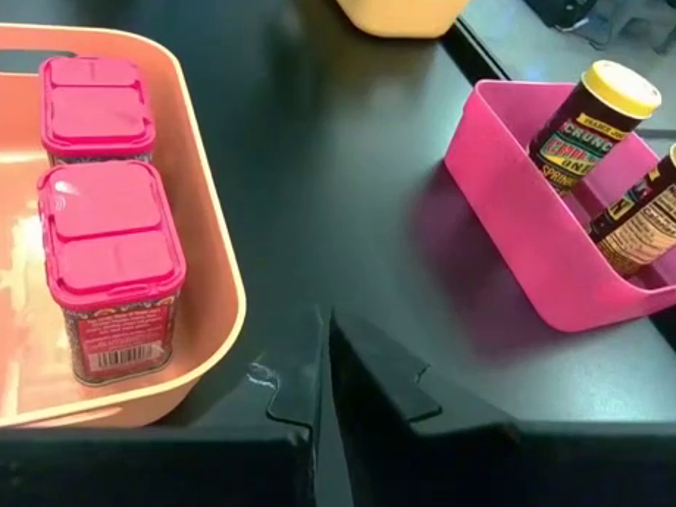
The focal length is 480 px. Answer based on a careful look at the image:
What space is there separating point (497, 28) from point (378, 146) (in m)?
2.712

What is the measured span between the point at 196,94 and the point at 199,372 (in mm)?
268

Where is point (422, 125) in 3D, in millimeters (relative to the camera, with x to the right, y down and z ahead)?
(73, -112, 426)

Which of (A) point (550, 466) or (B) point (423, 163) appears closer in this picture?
(A) point (550, 466)

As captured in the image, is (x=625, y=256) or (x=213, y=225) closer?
(x=213, y=225)

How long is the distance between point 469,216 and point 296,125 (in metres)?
0.150

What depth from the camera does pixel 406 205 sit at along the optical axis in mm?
358

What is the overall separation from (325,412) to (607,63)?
0.297 metres

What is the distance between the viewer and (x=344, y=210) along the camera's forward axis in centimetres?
33.4

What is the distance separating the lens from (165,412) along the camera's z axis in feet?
0.652

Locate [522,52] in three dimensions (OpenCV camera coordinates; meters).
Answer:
(0.965, -1.063, 2.606)

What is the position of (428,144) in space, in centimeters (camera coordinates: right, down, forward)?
(7.5, -9.2, 41.2)

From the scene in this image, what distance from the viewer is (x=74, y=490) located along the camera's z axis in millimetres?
33

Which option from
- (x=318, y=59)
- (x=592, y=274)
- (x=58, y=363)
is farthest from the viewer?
(x=318, y=59)

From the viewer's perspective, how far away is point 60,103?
197mm

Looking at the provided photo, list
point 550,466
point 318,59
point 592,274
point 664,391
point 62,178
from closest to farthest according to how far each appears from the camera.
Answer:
point 550,466 → point 62,178 → point 592,274 → point 664,391 → point 318,59

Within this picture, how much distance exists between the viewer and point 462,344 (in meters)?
0.300

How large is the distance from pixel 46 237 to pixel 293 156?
0.213 m

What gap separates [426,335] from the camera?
0.967ft

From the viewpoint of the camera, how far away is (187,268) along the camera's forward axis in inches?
8.96

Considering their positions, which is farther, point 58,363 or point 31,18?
point 31,18

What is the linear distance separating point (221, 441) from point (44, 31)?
27.3 cm

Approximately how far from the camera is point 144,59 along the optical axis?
0.251 m
